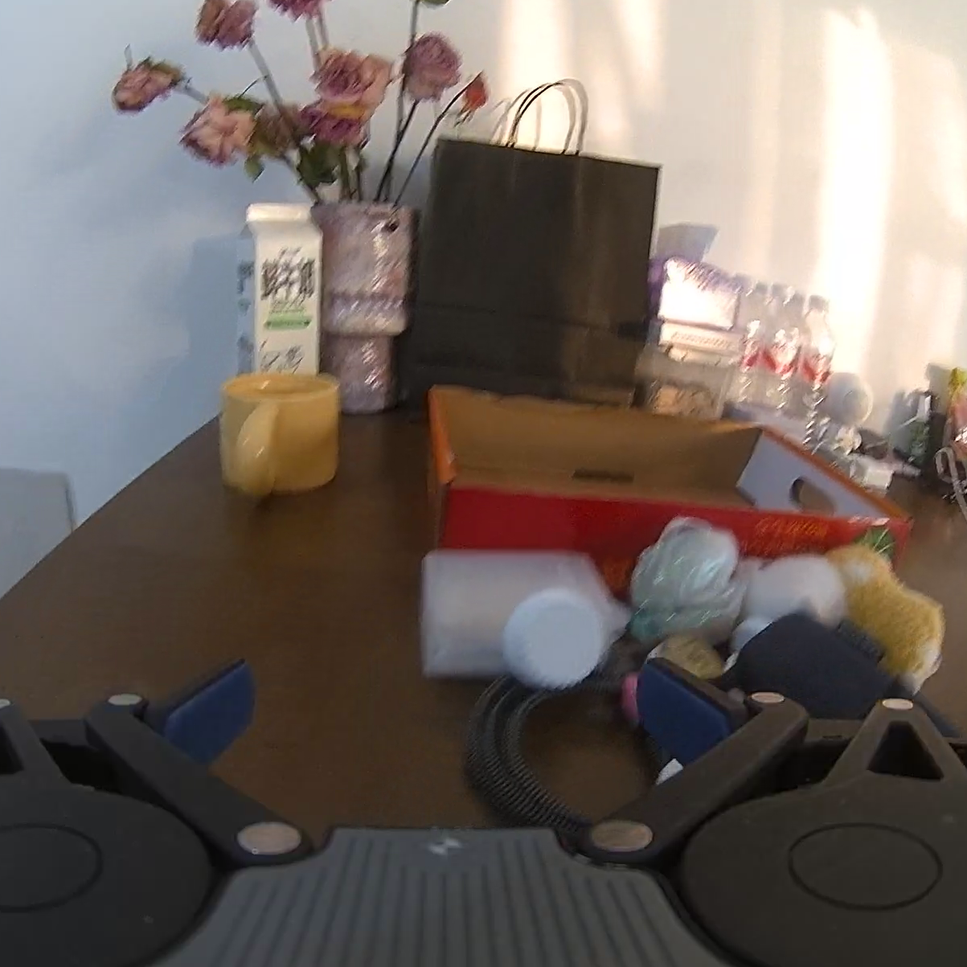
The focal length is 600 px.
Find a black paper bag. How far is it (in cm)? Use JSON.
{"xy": [533, 245], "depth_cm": 60.4}
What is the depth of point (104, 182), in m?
0.656
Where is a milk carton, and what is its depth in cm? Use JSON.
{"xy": [279, 278], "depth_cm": 56.1}
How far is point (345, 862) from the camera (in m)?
0.055
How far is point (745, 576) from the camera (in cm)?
29.1
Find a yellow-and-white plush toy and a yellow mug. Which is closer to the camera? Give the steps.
Yellow-and-white plush toy: at (908, 623), depth ≈ 25.3 cm
Yellow mug: at (279, 423), depth ≈ 42.0 cm
Comparison: 25.3 < 42.0
Closer: yellow-and-white plush toy
